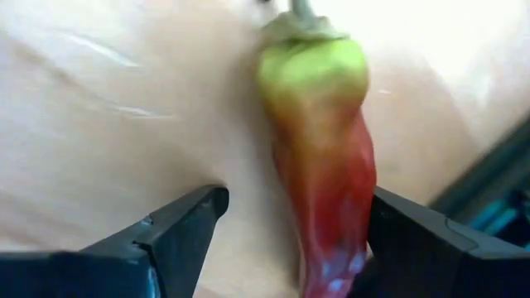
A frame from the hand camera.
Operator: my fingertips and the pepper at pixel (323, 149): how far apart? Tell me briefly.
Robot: The separation between the fingertips and the pepper at pixel (323, 149) measures 33 mm.
